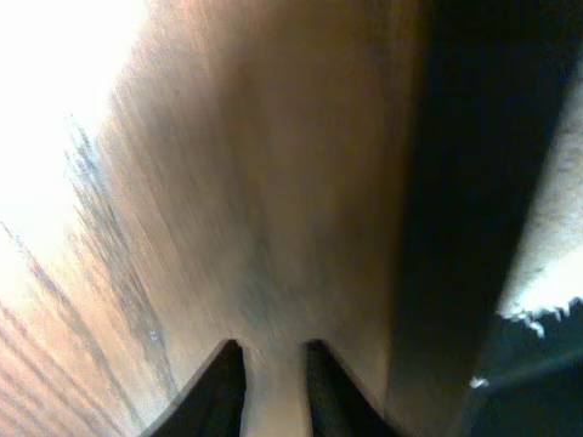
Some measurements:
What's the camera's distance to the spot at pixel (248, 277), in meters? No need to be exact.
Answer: 0.11 meters.
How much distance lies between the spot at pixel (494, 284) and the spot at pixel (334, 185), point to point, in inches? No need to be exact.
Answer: 3 inches.
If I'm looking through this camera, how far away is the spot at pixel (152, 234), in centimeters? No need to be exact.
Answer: 9 centimeters.
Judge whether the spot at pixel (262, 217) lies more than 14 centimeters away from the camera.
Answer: No.
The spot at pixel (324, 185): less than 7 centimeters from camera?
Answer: No.
